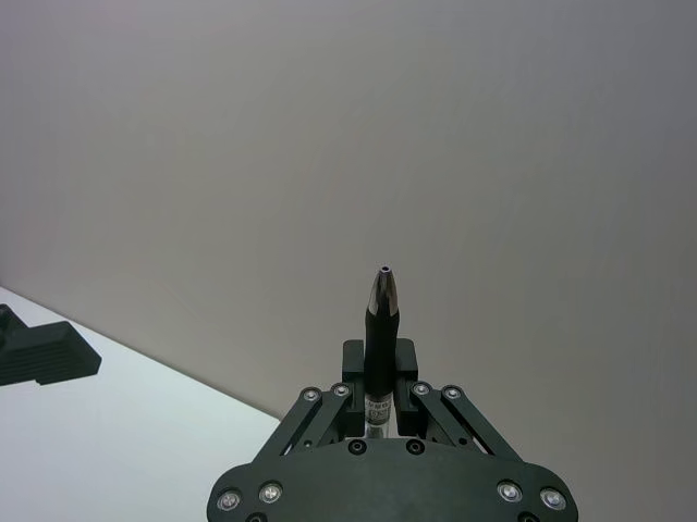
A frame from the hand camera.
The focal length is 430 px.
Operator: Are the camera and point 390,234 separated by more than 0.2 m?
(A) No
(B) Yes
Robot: B
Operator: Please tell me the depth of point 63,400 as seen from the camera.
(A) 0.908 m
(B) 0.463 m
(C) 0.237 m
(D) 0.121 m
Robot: B
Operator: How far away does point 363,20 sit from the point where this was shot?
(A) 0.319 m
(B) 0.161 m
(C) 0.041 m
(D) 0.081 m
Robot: A
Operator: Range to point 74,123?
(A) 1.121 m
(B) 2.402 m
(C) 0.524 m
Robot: C
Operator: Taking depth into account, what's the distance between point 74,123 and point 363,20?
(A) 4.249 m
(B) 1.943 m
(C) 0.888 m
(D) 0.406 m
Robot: D
